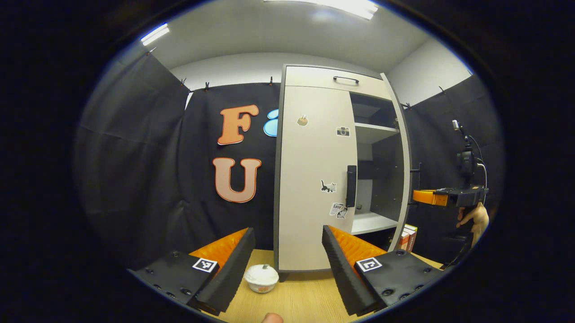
The camera sees the spot at [396, 191] at a depth of 19.5 in.
The spot at [329, 178] lies at a distance from the spot at [354, 62] of about 68.0 in.
The range from the camera to the spot at [329, 178] is 17.8 in.
From the viewpoint of this photo, the spot at [354, 62] is 45.5 in away.
The spot at [205, 86] lies at a distance from the spot at [396, 191] of about 62.0 in.
The actual distance between the spot at [387, 156] and the spot at [230, 67] is close to 59.3 in.
From the lens, the spot at [333, 78] is about 19.3 in away.
